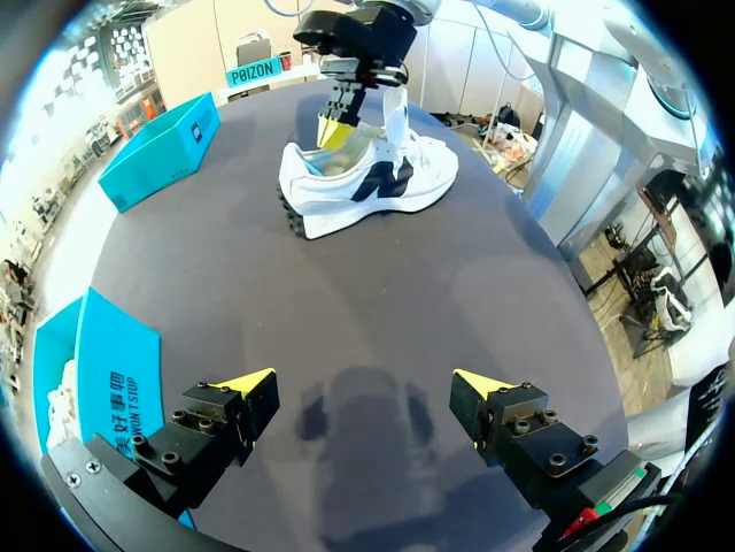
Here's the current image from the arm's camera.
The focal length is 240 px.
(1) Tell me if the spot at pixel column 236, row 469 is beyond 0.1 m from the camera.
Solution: Yes.
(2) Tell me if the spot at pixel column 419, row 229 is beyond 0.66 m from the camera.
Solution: No.
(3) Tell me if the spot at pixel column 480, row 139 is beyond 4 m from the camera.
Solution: No.
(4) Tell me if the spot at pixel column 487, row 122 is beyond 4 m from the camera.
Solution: No.
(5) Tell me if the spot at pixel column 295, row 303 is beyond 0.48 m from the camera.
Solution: No.
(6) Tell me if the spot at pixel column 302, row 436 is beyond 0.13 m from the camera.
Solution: Yes.
